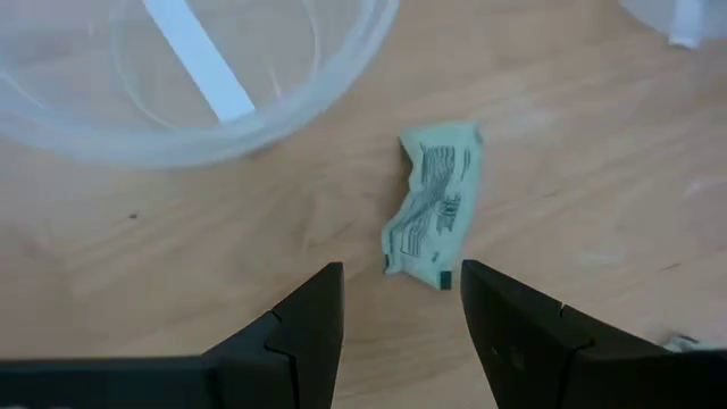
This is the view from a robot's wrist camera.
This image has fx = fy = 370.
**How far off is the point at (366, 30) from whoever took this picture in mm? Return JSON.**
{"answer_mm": 131}

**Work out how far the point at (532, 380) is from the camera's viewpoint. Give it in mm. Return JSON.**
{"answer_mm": 70}

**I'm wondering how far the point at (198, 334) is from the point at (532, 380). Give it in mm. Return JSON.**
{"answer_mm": 97}

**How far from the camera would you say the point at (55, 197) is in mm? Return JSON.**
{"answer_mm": 114}

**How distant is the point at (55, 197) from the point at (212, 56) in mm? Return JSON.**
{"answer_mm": 67}

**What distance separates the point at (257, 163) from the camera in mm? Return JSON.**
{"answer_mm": 123}

